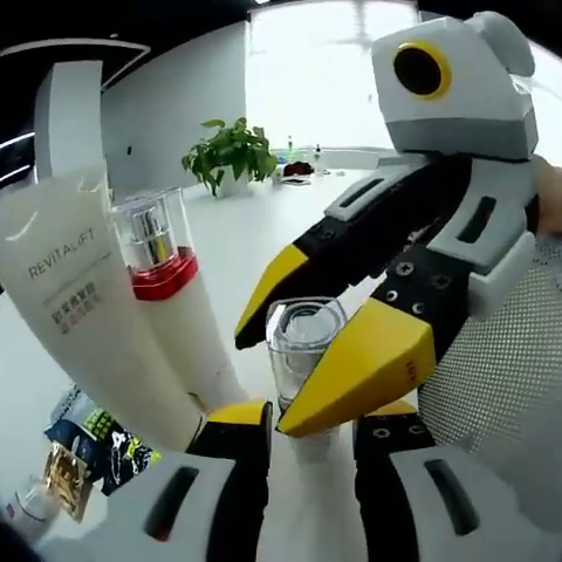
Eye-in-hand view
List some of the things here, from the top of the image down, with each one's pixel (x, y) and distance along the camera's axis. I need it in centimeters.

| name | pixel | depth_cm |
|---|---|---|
| green potted plant | [237, 155] | 80.3 |
| white bottle with red collar | [158, 252] | 10.2 |

